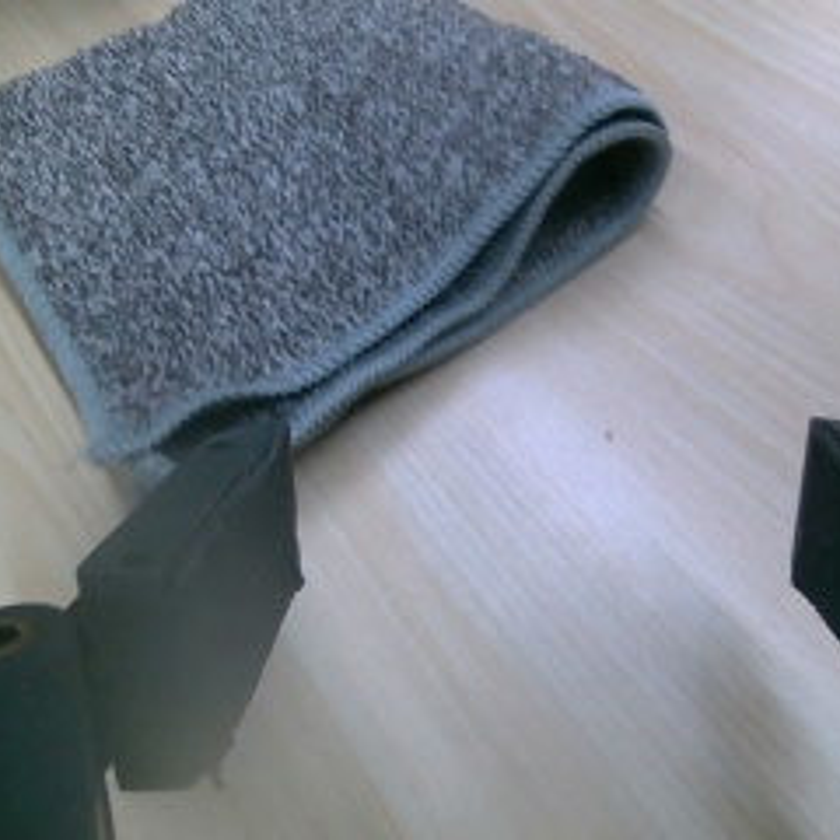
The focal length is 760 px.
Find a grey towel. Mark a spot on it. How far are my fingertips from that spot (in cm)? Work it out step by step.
Where the fingertips would meet: pixel (541, 463), depth ≈ 11.2 cm
Grey towel: pixel (295, 183), depth ≈ 17.1 cm
Ahead = object depth − fingertip depth = 17.1 − 11.2 = 5.9 cm
Right of the fingertips ≈ -5.1 cm
Down from the fingertips ≈ -6.0 cm
Straight-line distance = √(ahead² + right² + down²) = √(5.9² + (-5.1)² + (-6.0)²) = 9.8 cm
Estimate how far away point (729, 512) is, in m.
0.142
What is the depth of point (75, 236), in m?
0.169
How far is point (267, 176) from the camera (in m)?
0.174
